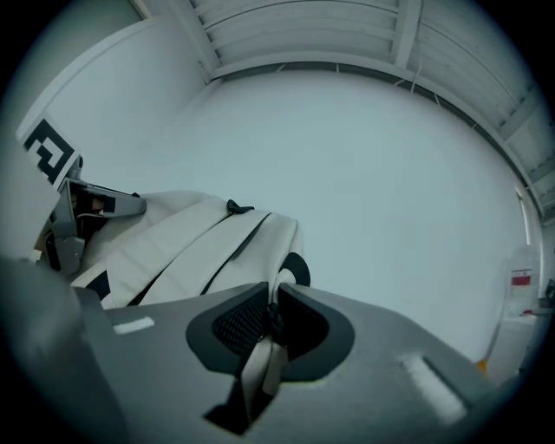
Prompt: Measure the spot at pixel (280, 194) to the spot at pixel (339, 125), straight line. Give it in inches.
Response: It comes to 19.5 in.

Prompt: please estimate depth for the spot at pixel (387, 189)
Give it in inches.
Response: Roughly 16.5 in.

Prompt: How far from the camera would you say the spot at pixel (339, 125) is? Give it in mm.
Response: It's about 546 mm away.

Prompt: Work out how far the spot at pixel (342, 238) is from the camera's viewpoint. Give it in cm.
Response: Roughly 41.0 cm from the viewpoint.

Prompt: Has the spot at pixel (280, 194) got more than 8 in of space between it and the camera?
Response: yes

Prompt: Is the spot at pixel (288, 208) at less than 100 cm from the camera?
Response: yes

